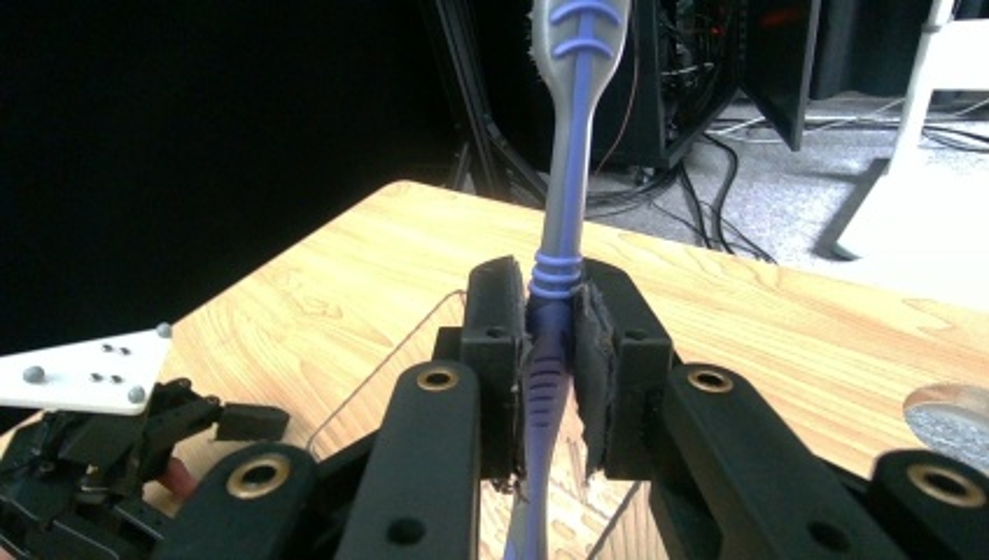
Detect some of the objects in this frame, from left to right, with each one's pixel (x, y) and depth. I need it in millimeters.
- black computer case: [684, 61]; 1581 mm
- white chair: [915, 208]; 1227 mm

